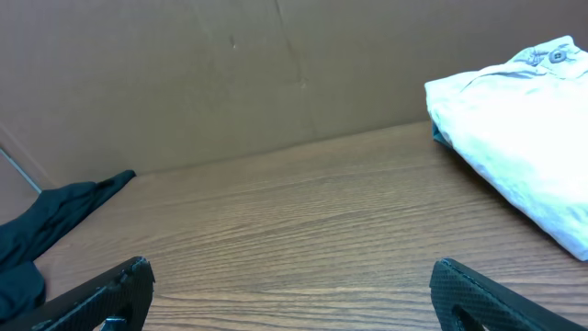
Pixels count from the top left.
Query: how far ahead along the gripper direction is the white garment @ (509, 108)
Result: 26.8cm more.
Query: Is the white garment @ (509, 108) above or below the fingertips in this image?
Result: In the image, the white garment @ (509, 108) is above the fingertips.
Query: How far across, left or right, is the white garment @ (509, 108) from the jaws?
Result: 25.1cm right, roughly.
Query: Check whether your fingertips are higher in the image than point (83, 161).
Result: No.
